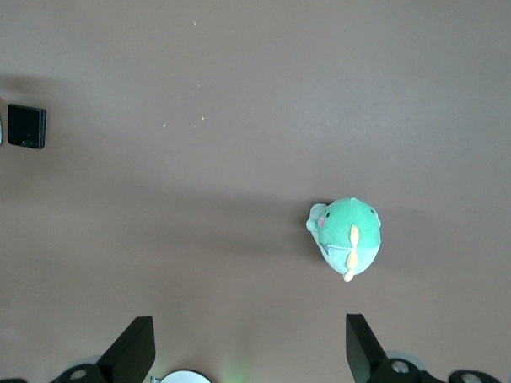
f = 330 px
Input: What's the lateral misalignment of the green plush toy at <343, 228> relative to the jaws? Roughly is fine. Say it as you would aloud.
Output: Twelve centimetres to the right.
Input: How far is the green plush toy at <343, 228> from me, looking through this camera? Roughly is fine. Say it as you would aloud.
Output: Forty-eight centimetres.
